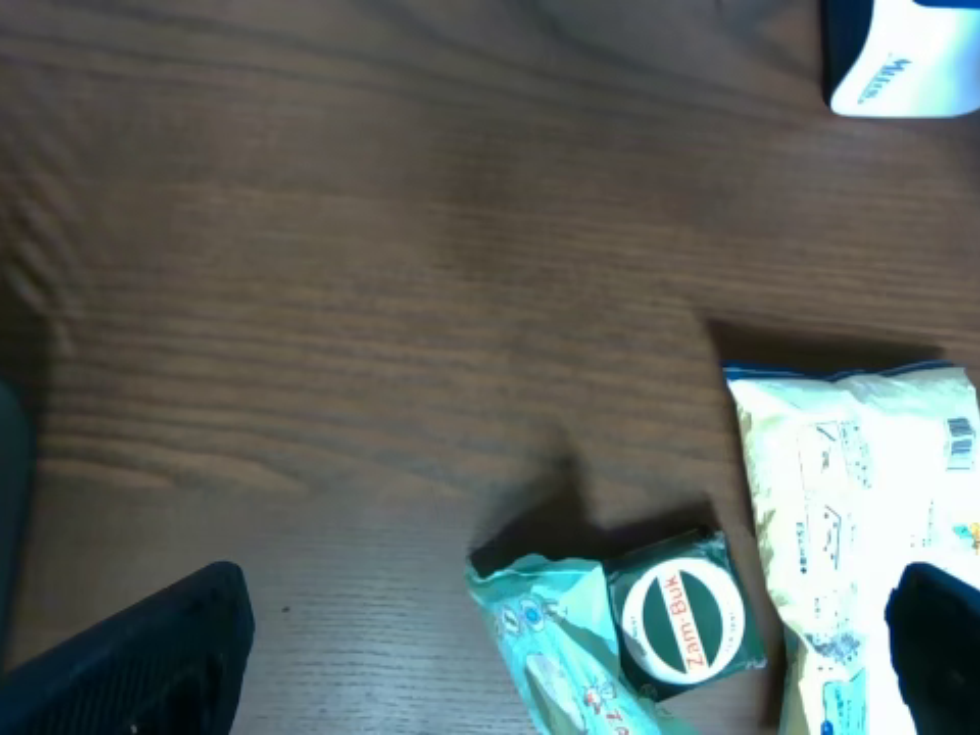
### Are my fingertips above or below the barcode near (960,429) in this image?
below

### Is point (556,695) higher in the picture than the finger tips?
no

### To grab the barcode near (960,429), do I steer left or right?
right

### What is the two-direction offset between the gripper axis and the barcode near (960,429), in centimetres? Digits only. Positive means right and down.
(17.7, 8.2)

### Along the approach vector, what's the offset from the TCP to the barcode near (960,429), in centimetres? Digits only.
18.2

